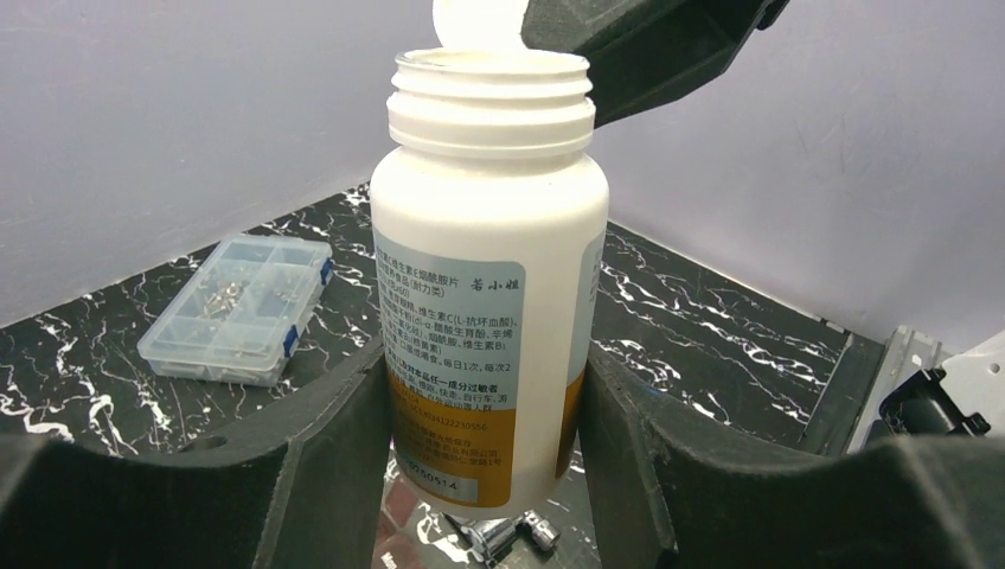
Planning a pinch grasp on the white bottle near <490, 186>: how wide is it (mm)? 44 mm
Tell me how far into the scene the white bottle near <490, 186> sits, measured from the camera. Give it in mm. 89 mm
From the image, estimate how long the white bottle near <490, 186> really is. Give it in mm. 99 mm
